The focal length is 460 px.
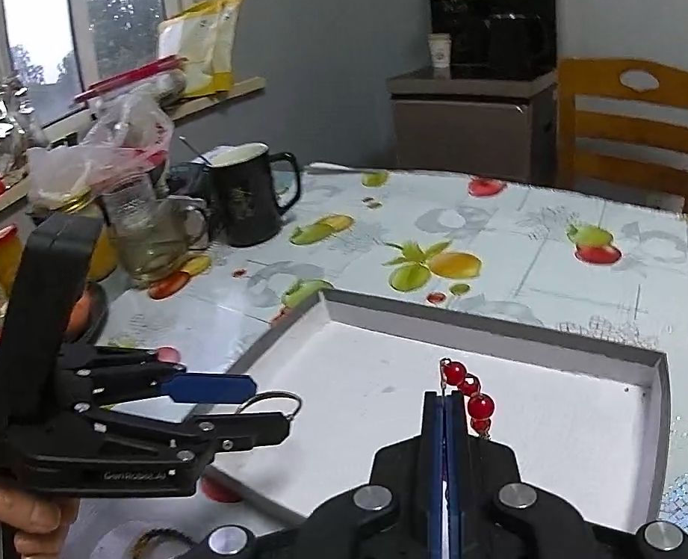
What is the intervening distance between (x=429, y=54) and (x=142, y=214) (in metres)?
1.200

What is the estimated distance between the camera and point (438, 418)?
0.102 metres

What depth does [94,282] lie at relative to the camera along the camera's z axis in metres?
0.544

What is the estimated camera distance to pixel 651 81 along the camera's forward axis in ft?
2.871

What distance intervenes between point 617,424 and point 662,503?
0.217 feet

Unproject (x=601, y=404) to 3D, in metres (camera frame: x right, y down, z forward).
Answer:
(0.175, 0.087, 0.272)

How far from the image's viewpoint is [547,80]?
1.062m

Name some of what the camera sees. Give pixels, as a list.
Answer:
- red-bead ornament (471,388)
- dark bead bracelet (144,545)
- glass cup (150,232)

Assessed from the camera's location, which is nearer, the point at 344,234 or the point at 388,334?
the point at 388,334

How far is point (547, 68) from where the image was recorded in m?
1.124

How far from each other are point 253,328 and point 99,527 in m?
0.238

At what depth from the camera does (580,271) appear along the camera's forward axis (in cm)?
41.5

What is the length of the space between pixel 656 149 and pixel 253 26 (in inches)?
44.96

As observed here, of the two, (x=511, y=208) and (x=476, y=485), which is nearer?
(x=476, y=485)

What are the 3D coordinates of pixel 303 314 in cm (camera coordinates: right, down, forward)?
(-3.5, 3.0, 39.9)

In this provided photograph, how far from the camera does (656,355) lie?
0.839ft

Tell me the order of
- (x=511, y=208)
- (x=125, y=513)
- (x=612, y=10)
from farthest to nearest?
1. (x=612, y=10)
2. (x=511, y=208)
3. (x=125, y=513)

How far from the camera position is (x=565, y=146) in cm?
104.3
